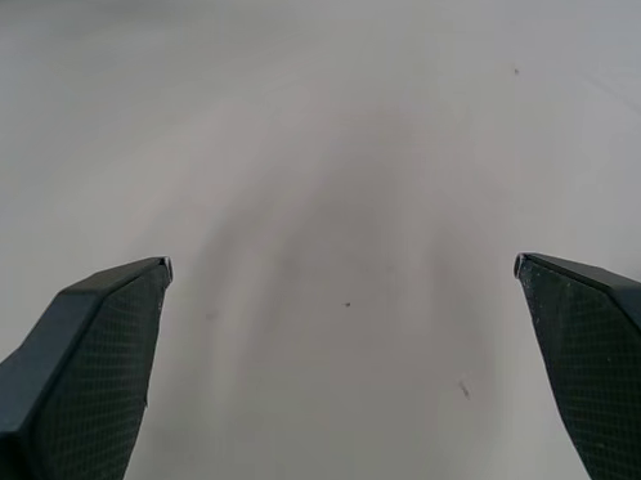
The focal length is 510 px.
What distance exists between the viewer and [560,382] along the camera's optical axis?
87 mm

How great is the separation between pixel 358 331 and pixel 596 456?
97 mm

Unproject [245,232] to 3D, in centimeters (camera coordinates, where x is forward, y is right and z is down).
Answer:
(19.2, -2.8, -0.3)

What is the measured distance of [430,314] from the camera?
0.173m

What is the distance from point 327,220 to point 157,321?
10.9cm

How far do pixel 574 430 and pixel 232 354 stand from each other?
10.4 cm

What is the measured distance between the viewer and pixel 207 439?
0.448 ft

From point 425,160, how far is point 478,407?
114 millimetres

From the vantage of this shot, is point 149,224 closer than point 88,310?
No

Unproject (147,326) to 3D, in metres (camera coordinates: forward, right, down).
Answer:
(0.091, -0.031, 0.015)

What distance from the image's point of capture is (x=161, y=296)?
0.330ft

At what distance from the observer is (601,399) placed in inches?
2.90

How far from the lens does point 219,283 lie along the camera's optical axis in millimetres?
177

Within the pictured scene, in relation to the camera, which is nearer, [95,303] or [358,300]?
[95,303]

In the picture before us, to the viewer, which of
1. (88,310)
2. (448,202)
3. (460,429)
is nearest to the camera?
(88,310)

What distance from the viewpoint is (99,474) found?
69 mm

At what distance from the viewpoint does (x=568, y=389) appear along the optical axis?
0.084 m

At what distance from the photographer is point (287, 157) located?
219mm

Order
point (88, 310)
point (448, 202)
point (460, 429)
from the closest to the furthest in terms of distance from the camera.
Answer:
1. point (88, 310)
2. point (460, 429)
3. point (448, 202)

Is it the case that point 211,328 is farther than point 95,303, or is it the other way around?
point 211,328

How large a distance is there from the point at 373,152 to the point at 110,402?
0.568ft

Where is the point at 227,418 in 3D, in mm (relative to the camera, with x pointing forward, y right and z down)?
(143, -26, 51)

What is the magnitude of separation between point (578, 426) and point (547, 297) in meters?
0.023
